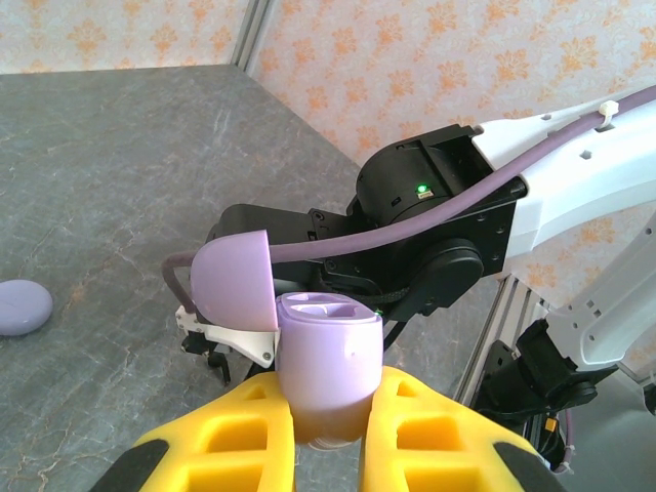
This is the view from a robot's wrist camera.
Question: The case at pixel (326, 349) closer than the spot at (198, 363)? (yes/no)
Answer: yes

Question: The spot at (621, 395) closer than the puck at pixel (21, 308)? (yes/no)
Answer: no

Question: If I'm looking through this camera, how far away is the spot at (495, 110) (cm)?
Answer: 68.1 centimeters

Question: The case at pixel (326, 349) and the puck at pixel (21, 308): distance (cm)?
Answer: 35.0 centimeters

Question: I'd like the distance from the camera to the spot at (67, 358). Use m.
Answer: 0.331 meters

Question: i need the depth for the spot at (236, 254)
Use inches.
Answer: 3.1 inches

